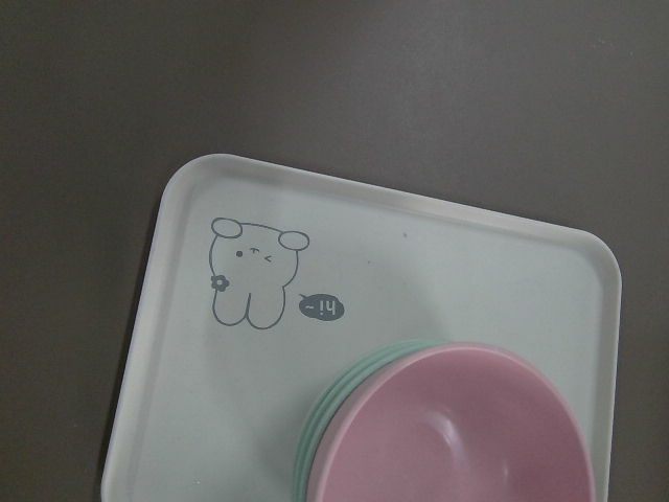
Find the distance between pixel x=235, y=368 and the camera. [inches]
11 in
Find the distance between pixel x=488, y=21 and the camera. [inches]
14 in
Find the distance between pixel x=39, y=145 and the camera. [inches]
11 in
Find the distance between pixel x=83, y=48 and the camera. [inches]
11 in
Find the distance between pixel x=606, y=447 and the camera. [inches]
13 in
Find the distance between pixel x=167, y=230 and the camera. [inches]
11 in
